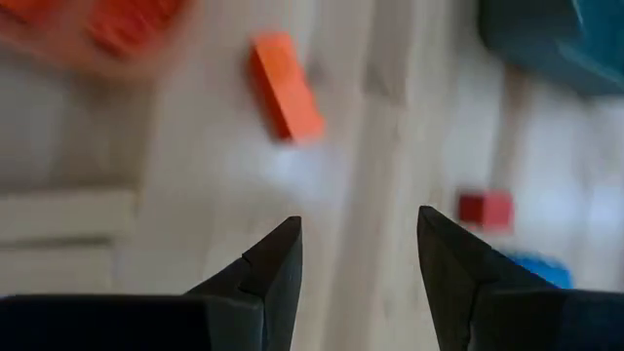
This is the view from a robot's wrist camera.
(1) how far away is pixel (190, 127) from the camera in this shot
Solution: approx. 0.196 meters
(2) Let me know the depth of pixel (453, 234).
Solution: approx. 0.090 meters
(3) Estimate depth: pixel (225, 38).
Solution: approx. 0.202 meters
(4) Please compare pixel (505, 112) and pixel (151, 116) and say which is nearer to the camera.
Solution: pixel (151, 116)
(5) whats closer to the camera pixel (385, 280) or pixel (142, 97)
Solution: pixel (142, 97)
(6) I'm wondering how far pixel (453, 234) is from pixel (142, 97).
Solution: approx. 0.184 meters
